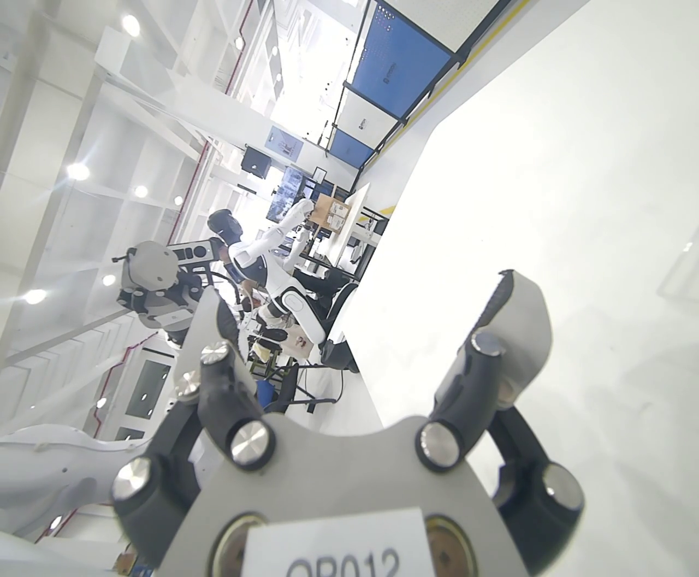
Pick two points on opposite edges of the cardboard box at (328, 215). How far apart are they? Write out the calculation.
True size ≈ 23.4 cm
Edges: (323, 228), (336, 198)
Size in the image = sqrt((336 - 323)^2 + (228 - 198)^2) = 33 px
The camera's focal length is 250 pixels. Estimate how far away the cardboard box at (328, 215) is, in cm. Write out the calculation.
Depth = focal length * true size / size in the image = 250 * 23.4 / 33 = 177.3 cm
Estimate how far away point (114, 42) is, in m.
2.581
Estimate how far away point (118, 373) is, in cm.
454.8
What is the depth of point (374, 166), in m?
4.483
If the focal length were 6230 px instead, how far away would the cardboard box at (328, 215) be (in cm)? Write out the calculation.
Depth = focal length * true size / size in the image = 6230 * 23.4 / 33 = 4417.6 cm
